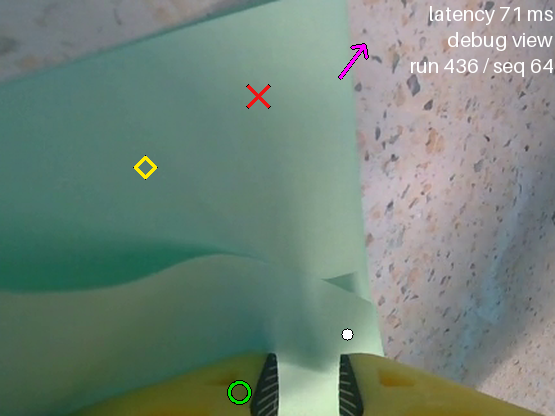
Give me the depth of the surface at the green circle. 2.9 inches
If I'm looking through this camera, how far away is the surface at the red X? 2.8 inches
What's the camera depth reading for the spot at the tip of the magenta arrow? 3.3 inches
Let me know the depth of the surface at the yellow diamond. 2.5 inches
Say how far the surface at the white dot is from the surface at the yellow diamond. 2.5 inches
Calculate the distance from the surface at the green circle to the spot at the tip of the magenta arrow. 2.3 inches
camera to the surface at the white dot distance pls 4.2 inches
